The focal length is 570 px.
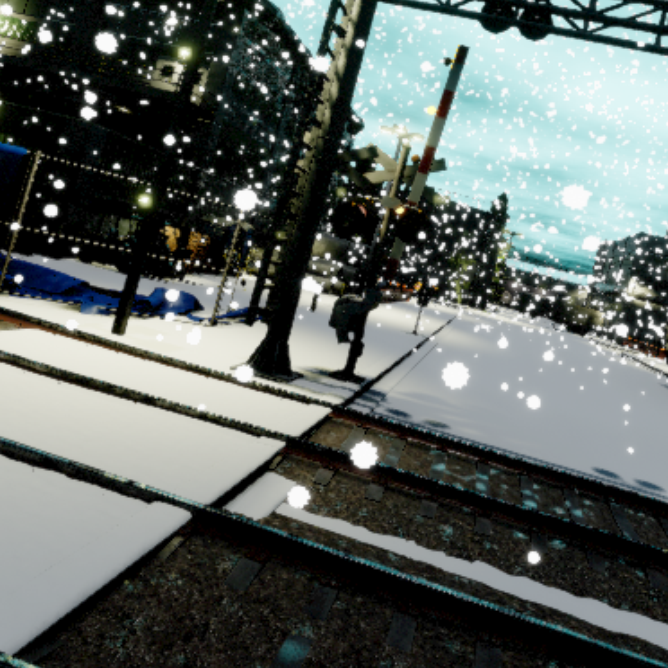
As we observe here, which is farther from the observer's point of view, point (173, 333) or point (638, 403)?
point (638, 403)

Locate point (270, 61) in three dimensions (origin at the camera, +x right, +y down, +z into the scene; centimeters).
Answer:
(-376, -1617, 3288)

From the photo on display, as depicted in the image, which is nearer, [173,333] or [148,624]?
[148,624]

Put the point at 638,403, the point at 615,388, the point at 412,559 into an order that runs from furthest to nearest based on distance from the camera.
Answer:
the point at 615,388
the point at 638,403
the point at 412,559

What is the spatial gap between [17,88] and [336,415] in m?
28.0

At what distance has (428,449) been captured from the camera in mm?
9486

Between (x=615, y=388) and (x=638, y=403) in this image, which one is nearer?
(x=638, y=403)

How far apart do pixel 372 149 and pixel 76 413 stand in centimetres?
697

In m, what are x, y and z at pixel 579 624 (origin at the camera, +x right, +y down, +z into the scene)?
(2.30, 2.63, 5.53)

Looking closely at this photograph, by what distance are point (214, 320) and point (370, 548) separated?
9.82 m

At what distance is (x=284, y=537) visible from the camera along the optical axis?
5317mm

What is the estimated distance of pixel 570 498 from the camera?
8561 millimetres

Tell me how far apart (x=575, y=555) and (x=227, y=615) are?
163 inches

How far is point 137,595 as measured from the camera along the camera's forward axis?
182 inches

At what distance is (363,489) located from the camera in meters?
7.36

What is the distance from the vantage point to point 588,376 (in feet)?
87.7

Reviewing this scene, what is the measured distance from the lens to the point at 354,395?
38.0 ft

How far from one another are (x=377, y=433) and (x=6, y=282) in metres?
9.48

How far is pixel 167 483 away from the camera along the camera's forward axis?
6068mm

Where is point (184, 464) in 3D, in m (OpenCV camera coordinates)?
(-1.50, 1.29, 6.62)

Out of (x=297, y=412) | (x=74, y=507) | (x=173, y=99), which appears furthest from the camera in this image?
(x=173, y=99)

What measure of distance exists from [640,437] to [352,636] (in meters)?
13.1

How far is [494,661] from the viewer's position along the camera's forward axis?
4.59m
